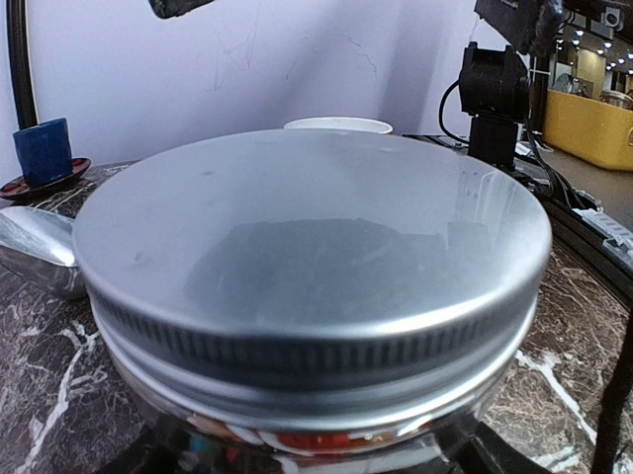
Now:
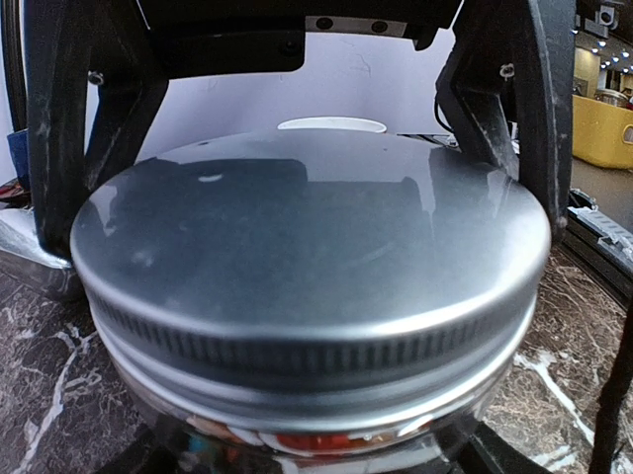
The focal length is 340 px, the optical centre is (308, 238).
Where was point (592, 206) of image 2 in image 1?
[598, 208]
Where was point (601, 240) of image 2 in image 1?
[606, 242]
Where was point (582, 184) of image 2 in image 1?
[586, 185]
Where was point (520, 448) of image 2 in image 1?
[524, 449]
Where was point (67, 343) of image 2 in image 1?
[73, 340]
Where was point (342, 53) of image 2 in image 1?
[348, 54]
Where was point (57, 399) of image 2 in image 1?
[63, 396]
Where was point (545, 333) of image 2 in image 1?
[550, 334]
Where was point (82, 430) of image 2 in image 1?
[87, 427]
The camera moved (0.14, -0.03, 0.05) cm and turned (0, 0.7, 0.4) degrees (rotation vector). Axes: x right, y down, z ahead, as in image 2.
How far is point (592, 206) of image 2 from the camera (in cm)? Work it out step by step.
In image 1: (598, 208)
Lens distortion: too large to triangulate
Depth by eye ≈ 29.8 cm
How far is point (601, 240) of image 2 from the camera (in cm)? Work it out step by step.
In image 1: (606, 242)
Lens distortion: too large to triangulate
Depth by eye ≈ 22.9 cm
